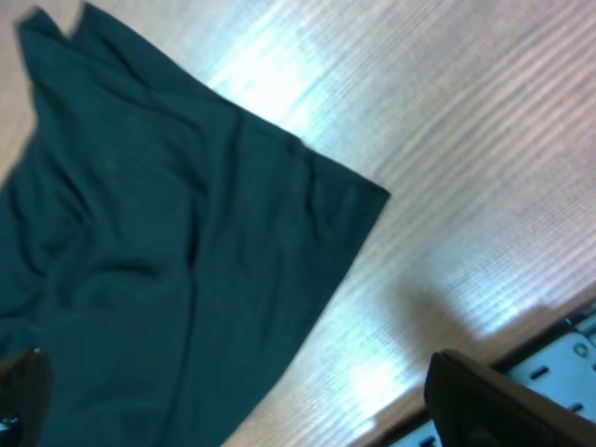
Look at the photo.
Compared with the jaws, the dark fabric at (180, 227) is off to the left.
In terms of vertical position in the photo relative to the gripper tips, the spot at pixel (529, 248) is further up.
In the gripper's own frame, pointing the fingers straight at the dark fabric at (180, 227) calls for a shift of 5.8 cm to the left and 9.7 cm down.
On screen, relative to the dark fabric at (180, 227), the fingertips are lower.
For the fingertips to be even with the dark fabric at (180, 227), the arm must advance 28.4 cm.
